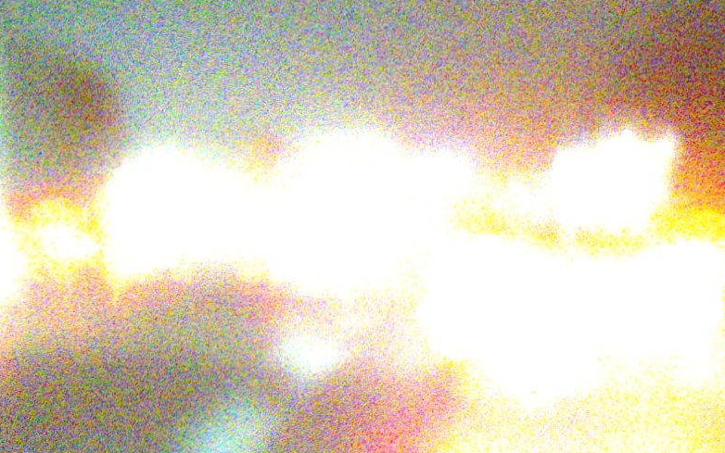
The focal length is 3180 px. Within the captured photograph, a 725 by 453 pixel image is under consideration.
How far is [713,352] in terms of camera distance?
21031 millimetres

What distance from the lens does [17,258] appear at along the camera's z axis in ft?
140

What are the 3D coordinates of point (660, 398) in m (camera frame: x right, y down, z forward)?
(1.97, 1.13, 20.94)

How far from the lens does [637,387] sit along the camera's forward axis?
20903 millimetres

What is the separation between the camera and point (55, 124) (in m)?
46.8

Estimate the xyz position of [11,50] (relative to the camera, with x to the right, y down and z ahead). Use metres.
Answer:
(-4.67, -2.34, 42.63)

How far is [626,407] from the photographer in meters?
21.0

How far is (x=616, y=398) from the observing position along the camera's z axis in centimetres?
2087

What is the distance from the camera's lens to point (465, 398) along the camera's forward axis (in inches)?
827

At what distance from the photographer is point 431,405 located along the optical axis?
2103cm

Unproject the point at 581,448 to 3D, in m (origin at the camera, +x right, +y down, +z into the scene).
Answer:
(1.43, 1.45, 20.72)

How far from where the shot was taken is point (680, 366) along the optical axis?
21.0m
